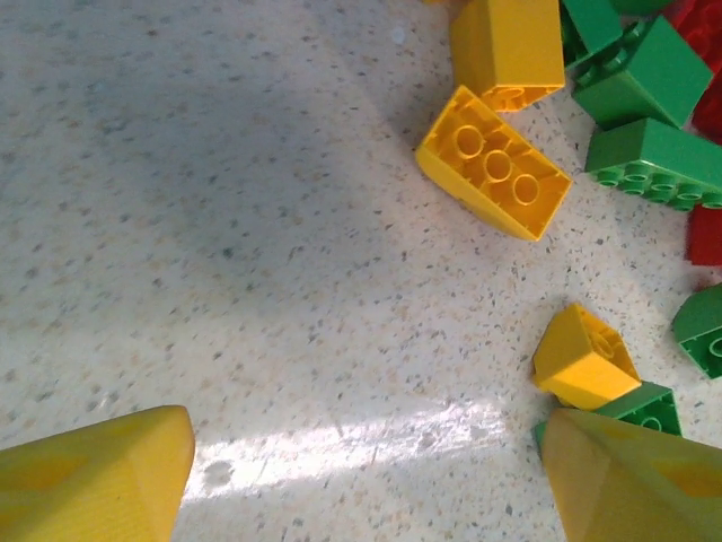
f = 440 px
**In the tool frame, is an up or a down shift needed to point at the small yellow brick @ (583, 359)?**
down

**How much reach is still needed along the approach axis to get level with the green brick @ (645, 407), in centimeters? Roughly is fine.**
9 cm

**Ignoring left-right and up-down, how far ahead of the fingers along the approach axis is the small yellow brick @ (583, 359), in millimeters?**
81 mm

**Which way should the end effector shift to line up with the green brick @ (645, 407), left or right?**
right

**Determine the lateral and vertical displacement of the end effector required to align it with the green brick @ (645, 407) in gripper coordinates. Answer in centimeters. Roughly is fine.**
13 cm right; 8 cm down

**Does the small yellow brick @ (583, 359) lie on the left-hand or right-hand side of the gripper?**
right

